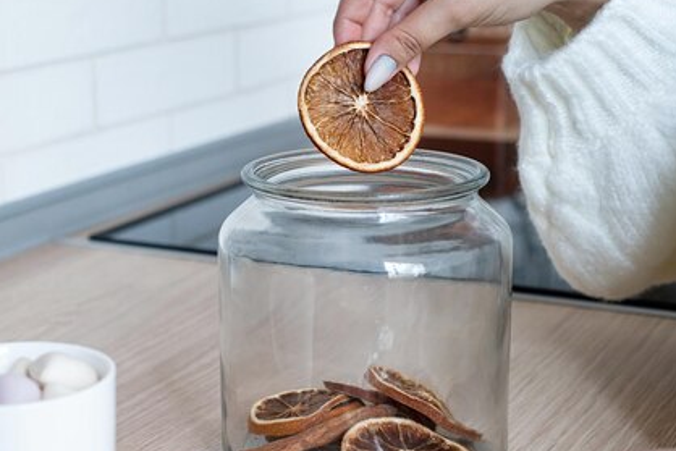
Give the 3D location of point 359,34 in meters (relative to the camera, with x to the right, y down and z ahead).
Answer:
(0.02, -0.15, 0.97)

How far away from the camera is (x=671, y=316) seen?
112 centimetres

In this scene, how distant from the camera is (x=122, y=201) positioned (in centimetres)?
151

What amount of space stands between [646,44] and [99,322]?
1.68 ft

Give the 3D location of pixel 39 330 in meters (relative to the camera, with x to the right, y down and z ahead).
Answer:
(-0.26, 0.09, 1.06)

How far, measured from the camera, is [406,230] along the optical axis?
76 cm

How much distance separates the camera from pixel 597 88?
3.09 feet

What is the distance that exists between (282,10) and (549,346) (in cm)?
98

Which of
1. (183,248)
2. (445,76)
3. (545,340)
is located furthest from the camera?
(445,76)

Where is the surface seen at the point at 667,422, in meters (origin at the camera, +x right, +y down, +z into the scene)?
(0.23, 0.14, 0.88)

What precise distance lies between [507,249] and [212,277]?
0.48 metres

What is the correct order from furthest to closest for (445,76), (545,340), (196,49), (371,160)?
(445,76)
(196,49)
(545,340)
(371,160)

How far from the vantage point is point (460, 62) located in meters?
2.93

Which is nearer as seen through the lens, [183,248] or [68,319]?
[68,319]

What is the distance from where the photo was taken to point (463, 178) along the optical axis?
0.77 meters

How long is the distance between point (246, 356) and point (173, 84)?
2.88 ft

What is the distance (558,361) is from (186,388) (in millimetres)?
301

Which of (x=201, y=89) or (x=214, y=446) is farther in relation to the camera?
(x=201, y=89)

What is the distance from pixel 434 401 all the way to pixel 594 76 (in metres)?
0.31

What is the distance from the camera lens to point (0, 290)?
118 centimetres

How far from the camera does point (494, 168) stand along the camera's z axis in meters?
1.71

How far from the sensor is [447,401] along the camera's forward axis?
80cm

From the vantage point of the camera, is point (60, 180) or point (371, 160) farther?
point (60, 180)
